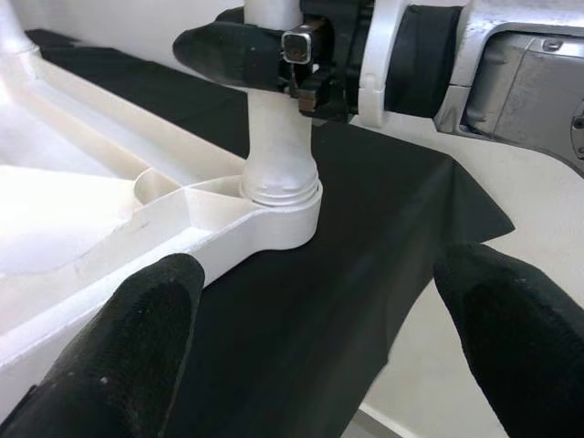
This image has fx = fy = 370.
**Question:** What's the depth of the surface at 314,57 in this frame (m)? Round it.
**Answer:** ~0.16 m

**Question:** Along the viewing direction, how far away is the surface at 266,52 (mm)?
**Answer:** ~168 mm

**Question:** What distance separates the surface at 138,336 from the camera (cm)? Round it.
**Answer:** ~7 cm

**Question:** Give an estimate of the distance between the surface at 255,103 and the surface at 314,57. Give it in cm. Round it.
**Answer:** ~7 cm

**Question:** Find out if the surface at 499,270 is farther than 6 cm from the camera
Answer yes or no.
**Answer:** yes

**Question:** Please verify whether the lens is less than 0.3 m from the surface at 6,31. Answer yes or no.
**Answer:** no

